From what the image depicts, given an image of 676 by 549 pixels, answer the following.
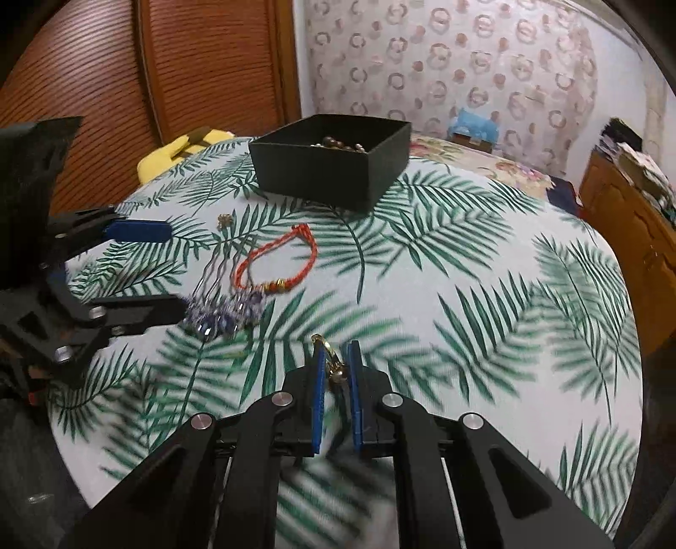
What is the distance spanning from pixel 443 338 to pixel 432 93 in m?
2.09

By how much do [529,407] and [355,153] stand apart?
8.05 inches

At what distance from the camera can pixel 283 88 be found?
1.09m

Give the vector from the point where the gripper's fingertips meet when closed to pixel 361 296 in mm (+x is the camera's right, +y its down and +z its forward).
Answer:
(14, -29, 32)

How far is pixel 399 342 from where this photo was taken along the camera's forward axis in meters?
0.14

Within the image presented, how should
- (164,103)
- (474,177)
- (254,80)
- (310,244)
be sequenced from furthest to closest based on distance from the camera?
(254,80) > (164,103) > (474,177) > (310,244)

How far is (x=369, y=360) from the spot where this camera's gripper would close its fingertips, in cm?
1.7

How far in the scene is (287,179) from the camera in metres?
0.23

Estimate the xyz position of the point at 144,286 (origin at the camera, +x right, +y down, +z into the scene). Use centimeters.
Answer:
(-16.6, 0.1, 18.0)

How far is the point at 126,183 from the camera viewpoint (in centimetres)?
65.4

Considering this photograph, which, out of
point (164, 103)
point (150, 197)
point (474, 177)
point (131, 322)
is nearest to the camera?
point (131, 322)

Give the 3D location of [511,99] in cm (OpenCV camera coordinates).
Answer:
(125.0, -132.7, 117.8)

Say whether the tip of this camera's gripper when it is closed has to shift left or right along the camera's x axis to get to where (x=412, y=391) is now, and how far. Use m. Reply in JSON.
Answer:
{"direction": "right", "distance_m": 0.037}

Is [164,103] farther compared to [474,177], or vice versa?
[164,103]

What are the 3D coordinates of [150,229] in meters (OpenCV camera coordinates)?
(-0.150, -0.045, 0.167)

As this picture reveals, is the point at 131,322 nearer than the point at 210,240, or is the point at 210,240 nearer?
the point at 131,322

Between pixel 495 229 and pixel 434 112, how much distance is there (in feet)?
6.47

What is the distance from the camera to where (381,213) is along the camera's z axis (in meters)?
0.22

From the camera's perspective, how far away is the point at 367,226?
20.8cm

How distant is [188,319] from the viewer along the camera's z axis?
0.498 feet

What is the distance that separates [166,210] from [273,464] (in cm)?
31.6

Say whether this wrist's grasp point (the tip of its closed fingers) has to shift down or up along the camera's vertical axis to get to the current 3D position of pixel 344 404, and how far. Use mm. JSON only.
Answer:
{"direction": "down", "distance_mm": 22}

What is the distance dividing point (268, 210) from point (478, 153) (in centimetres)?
126.0

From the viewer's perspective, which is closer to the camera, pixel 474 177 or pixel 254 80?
pixel 474 177

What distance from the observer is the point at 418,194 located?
0.24 meters

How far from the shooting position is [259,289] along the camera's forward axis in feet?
0.50

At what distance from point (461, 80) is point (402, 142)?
6.225 ft
